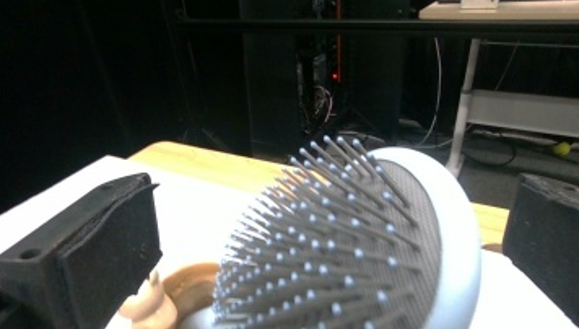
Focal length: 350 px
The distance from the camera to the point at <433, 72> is 1.59 meters.
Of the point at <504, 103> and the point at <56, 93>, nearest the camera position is the point at <56, 93>.
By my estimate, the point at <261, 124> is 1.47 meters from the camera.
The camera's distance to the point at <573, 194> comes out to 0.07 meters.
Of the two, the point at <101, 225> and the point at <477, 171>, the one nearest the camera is the point at <101, 225>.
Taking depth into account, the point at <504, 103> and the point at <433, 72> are 0.33 meters apart.
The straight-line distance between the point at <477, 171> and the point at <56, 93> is 1.74 meters.
